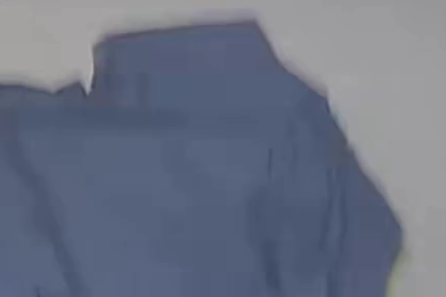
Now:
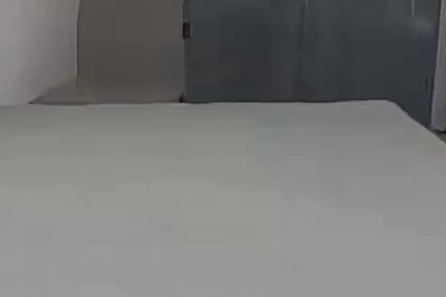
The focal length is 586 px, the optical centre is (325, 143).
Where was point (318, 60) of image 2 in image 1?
out of view
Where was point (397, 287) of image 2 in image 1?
[391, 28]
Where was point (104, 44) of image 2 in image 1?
out of view
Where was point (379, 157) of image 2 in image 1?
out of view
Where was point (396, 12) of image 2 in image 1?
out of view
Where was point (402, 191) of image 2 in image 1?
out of view
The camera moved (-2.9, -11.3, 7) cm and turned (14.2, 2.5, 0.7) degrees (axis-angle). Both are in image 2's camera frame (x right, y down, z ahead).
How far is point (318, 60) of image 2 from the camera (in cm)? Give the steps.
Same point in image 1: out of view, so can't triangulate
Estimated depth ≈ 295.8 cm
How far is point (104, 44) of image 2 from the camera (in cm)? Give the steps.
Same point in image 1: out of view, so can't triangulate
Estimated depth ≈ 186.8 cm
